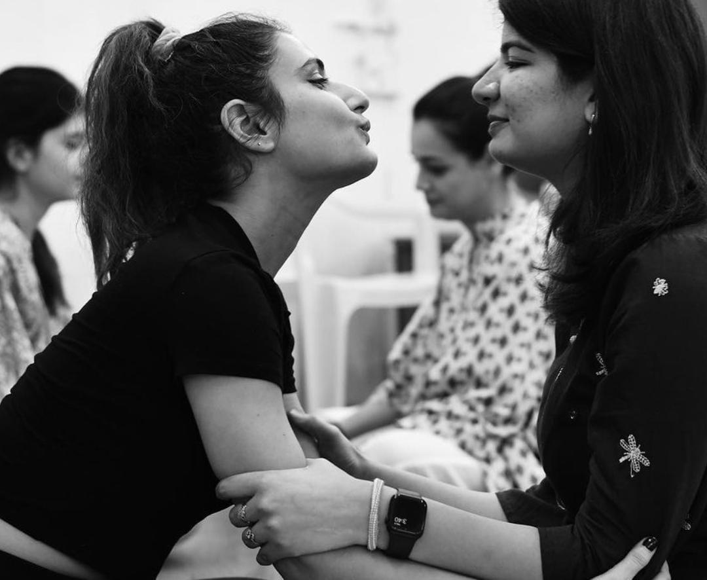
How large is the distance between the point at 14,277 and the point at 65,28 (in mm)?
1633

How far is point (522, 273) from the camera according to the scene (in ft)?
8.04

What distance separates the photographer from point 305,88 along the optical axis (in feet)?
4.40

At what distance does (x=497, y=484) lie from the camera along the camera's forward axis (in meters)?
2.27

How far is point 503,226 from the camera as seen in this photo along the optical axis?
8.55 ft

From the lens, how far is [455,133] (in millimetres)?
2672

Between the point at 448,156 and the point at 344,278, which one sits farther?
the point at 344,278

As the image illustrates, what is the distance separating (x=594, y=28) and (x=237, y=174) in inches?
19.5

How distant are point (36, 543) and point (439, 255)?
358cm

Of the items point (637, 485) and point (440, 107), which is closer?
point (637, 485)

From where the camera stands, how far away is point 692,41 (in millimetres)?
1208

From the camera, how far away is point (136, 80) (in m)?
1.32

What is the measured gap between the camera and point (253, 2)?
4629mm

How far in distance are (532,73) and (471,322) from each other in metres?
1.30

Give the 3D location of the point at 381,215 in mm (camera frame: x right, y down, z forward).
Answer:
(137, -356, 4676)

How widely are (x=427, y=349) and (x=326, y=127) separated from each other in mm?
1438

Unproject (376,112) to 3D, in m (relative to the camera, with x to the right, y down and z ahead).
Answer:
(0.12, -0.92, 5.06)

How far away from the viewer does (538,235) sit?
7.91ft

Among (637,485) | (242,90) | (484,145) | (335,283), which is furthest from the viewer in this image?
(335,283)

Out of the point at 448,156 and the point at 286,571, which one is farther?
the point at 448,156

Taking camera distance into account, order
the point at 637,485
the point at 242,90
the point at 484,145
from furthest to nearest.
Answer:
1. the point at 484,145
2. the point at 242,90
3. the point at 637,485

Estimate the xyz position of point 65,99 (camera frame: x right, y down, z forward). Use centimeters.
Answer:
(-85, -56, 286)

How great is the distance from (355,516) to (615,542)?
0.98 feet
